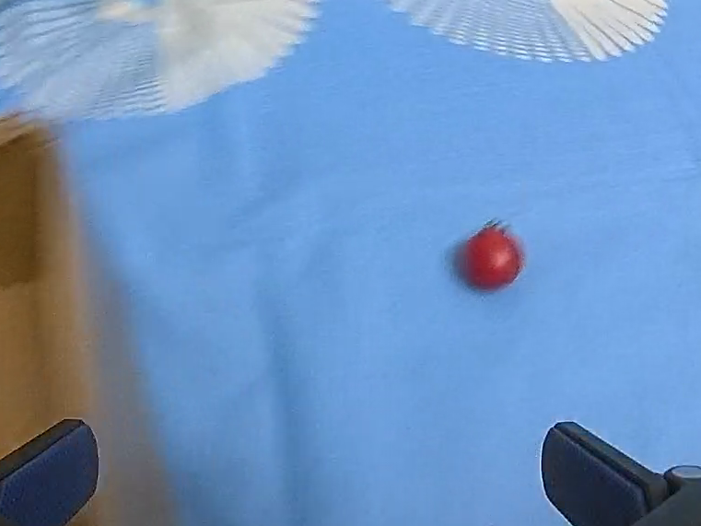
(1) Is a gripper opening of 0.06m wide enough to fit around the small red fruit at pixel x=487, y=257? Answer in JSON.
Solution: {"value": true}
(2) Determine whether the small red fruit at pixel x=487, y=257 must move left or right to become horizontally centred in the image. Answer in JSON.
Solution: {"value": "left"}
